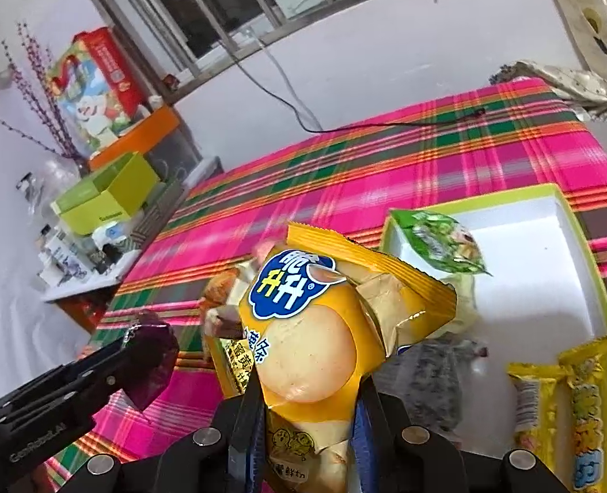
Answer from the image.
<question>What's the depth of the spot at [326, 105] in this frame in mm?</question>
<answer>About 820mm</answer>
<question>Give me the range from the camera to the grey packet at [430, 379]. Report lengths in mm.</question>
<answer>About 166mm</answer>
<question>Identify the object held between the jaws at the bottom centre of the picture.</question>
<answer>It is a yellow snack packet with a round biscuit pictured on it.</answer>
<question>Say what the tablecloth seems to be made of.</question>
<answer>Woven fabric</answer>
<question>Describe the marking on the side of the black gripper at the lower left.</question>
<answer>It has the text "GenRobot.AI" in light lettering.</answer>
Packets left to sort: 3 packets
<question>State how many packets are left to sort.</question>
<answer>3 packets</answer>
